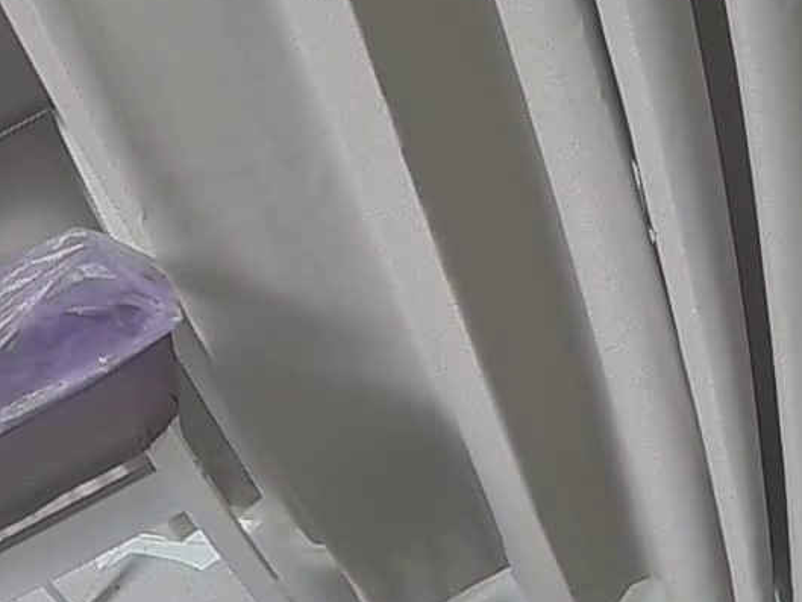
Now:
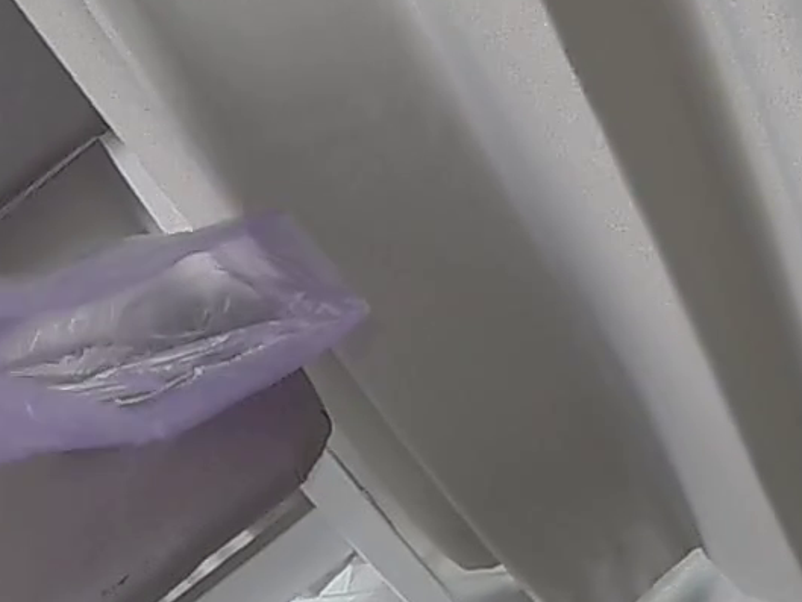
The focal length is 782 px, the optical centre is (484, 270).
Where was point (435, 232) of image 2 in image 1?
[302, 259]
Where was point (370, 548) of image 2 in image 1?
[199, 510]
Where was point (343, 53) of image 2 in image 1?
[244, 100]
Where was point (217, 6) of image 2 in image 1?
[144, 46]
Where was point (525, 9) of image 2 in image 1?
[376, 107]
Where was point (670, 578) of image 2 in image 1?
[478, 589]
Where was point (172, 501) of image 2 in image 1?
[41, 442]
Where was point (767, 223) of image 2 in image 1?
[582, 304]
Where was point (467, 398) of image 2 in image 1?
[311, 399]
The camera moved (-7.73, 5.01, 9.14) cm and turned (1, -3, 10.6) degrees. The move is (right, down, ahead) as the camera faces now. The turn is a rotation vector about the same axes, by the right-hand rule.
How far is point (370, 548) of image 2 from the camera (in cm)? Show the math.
Match in image 1: (199, 510)
Lens distortion: too large to triangulate
Estimated depth ≈ 45.3 cm
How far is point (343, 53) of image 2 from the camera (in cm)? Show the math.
Match in image 1: (244, 100)
Lens distortion: too large to triangulate
Estimated depth ≈ 46.6 cm
